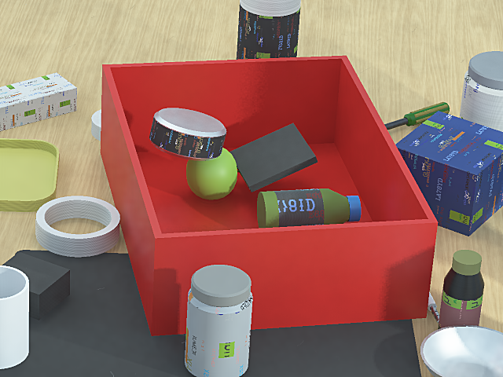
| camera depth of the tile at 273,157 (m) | 2.29 |
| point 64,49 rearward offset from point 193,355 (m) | 0.66 |
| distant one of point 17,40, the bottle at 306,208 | point 17,40 |
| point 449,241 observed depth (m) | 2.26 |
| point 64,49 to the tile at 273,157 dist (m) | 0.47 |
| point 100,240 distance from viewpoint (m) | 2.18 |
